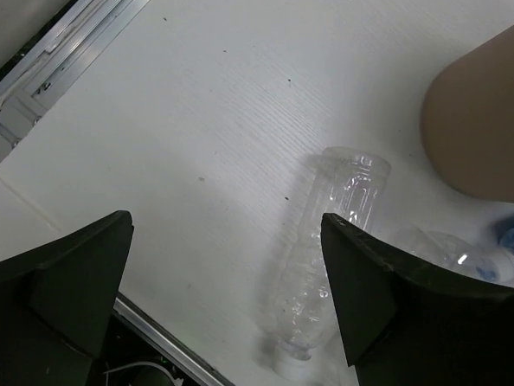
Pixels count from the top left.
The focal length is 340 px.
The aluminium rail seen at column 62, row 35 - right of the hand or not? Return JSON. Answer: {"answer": false}
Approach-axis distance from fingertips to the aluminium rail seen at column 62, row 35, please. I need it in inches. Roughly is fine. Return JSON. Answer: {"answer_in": 10}
